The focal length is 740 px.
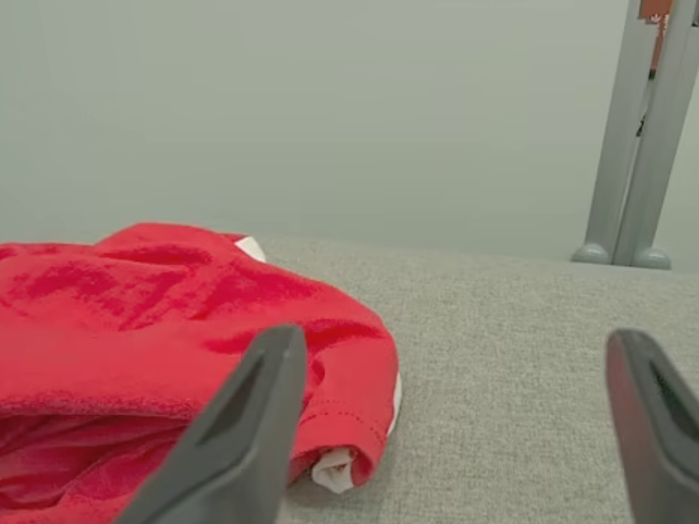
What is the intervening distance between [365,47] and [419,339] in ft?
1.391

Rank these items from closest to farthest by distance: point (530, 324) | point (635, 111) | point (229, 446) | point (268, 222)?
point (229, 446)
point (530, 324)
point (635, 111)
point (268, 222)

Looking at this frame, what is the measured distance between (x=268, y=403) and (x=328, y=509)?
0.173 metres

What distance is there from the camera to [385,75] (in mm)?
705

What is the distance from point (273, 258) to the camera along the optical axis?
1.437ft

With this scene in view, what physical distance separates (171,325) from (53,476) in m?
0.064

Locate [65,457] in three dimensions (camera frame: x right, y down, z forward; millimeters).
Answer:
(-90, 63, 240)

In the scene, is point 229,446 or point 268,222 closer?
point 229,446

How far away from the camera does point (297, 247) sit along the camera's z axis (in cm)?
45.2

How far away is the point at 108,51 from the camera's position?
72.8 cm

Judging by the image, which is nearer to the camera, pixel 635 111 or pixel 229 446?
pixel 229 446

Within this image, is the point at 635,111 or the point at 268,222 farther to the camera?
the point at 268,222

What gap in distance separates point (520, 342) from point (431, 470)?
0.336 feet

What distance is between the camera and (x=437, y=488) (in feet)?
0.838

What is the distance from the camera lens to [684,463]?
0.075m

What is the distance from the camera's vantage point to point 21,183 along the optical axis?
2.615 feet

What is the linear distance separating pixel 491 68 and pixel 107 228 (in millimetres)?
433

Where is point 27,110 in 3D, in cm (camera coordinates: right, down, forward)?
(-31.2, -14.8, 76.2)

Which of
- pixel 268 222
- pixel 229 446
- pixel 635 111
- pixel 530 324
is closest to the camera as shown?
pixel 229 446

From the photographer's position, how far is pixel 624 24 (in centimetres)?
65.8

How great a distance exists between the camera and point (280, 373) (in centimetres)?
9.5

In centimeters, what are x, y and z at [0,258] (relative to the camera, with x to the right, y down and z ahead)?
(-15.0, -0.1, 33.4)

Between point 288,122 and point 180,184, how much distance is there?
134 mm
